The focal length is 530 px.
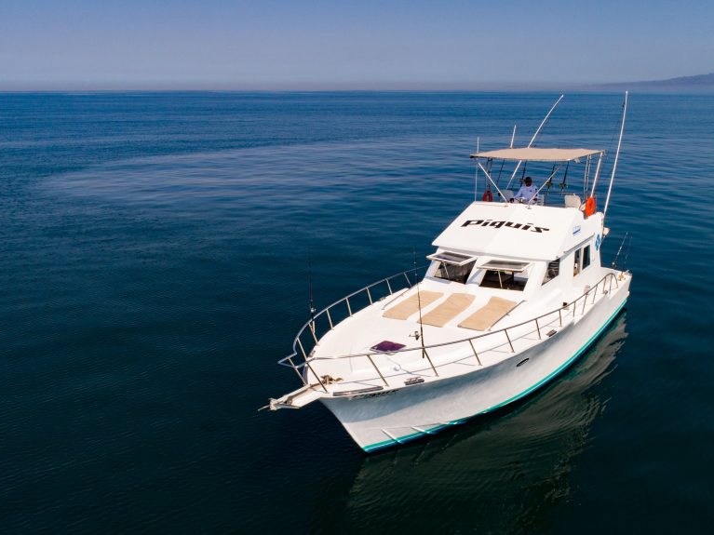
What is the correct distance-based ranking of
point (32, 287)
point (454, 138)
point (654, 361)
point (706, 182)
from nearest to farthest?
point (654, 361)
point (32, 287)
point (706, 182)
point (454, 138)

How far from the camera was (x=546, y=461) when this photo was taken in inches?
525

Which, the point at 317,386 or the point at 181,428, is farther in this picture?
the point at 181,428

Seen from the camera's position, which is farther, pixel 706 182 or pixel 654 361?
pixel 706 182

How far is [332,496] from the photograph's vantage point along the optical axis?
12506 mm

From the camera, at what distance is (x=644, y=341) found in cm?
1894

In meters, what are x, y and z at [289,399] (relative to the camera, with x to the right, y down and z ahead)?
(-1.51, 2.97, 12.05)

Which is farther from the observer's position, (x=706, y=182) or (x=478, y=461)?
(x=706, y=182)

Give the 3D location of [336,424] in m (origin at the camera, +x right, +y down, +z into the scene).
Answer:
(-0.56, 4.40, 14.95)

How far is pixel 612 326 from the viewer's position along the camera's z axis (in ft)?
65.8

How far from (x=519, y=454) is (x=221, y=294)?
14599mm

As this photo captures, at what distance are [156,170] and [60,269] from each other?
28.7m

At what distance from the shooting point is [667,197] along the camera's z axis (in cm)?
3795

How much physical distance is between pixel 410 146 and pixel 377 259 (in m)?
44.0

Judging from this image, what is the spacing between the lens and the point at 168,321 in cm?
2104

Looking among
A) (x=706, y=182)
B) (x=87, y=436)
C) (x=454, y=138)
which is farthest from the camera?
(x=454, y=138)

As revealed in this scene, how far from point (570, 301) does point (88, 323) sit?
57.9 ft

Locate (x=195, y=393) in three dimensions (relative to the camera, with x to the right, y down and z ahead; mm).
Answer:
(-4919, 3828, 16481)

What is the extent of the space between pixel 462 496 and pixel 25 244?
28.2 metres

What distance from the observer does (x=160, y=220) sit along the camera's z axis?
34831mm

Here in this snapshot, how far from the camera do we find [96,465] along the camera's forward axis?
13513mm

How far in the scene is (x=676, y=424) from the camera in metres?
14.4

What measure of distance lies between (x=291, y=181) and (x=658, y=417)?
1459 inches
